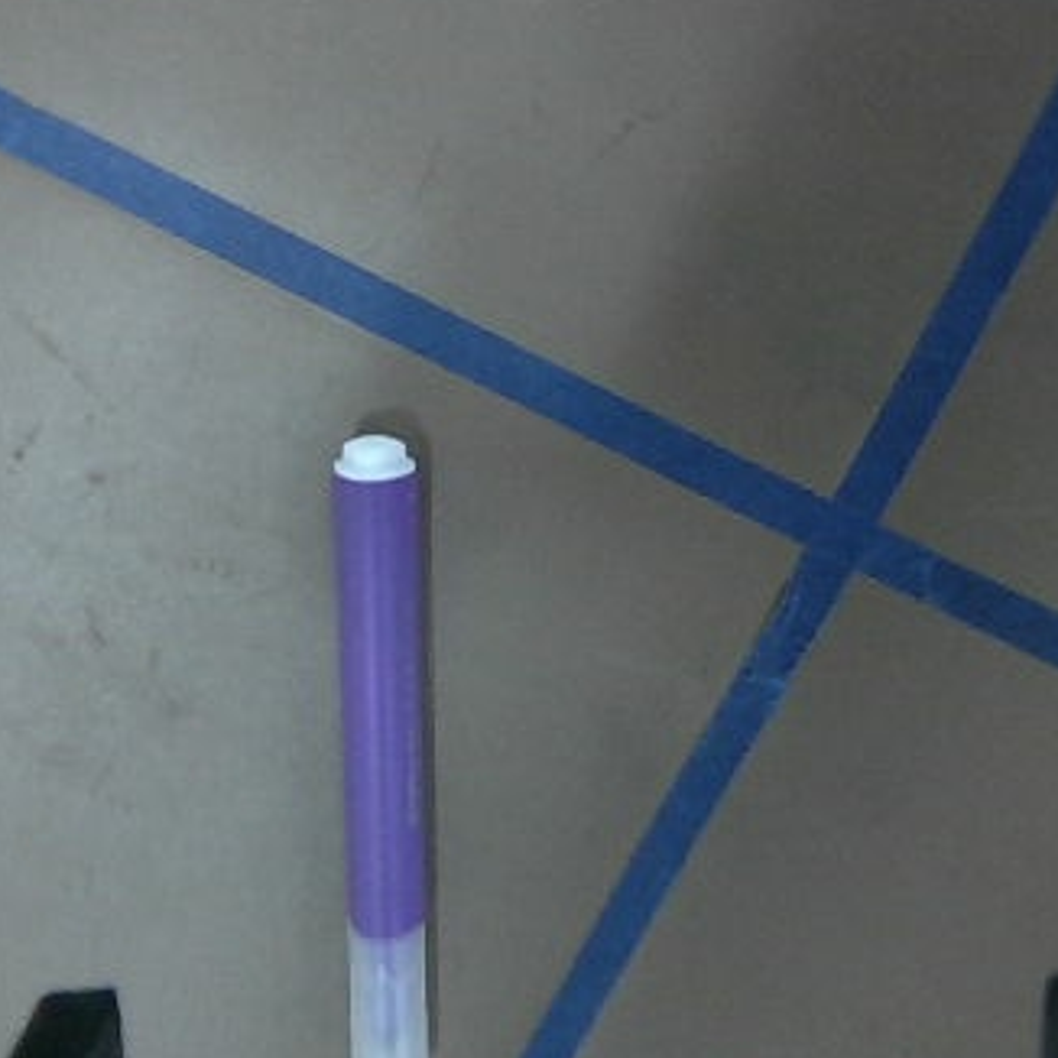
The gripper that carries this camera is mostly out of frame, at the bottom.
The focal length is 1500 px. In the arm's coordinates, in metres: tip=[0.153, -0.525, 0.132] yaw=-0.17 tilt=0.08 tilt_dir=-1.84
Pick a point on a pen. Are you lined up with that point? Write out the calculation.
Pen: pixel (378, 767)
Spot straight below the gripper: (530, 635)
Offset right in the picture ≈ -0.029 m
Offset up in the picture ≈ -0.023 m
Picture right, in the arm's axes = (cos(yaw), sin(yaw)) = (cos(-0.17), sin(-0.17)) = (0.986, -0.169)
Picture up, in the arm's axes = (-sin(yaw), cos(yaw)) = (0.169, 0.986)
Move = offset right * picture right + offset up * picture up = -0.029 * (0.986, -0.169) + (-0.023) * (0.169, 0.986) = (-0.032, -0.018) m
Goal = tip + move = (0.153, -0.525) + (-0.032, -0.018) = (0.121, -0.543) m
Length of the move = sqrt((-0.032)^2 + (-0.018)^2) = 0.037 m
Lined up (within 0.02 m)? 0.037 >= 0.02, so no
